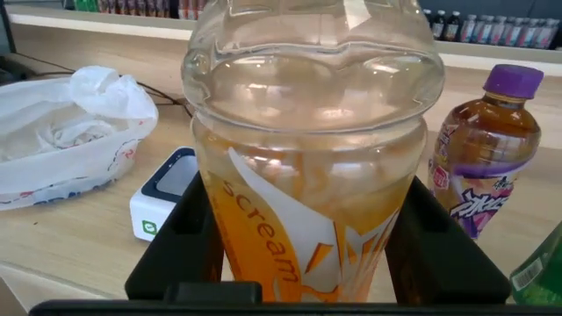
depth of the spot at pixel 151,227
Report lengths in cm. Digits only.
28.8

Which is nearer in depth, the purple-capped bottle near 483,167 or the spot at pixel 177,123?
purple-capped bottle near 483,167

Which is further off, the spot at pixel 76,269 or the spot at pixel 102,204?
spot at pixel 102,204

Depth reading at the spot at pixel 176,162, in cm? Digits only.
32.0

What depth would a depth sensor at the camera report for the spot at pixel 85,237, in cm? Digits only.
31.2

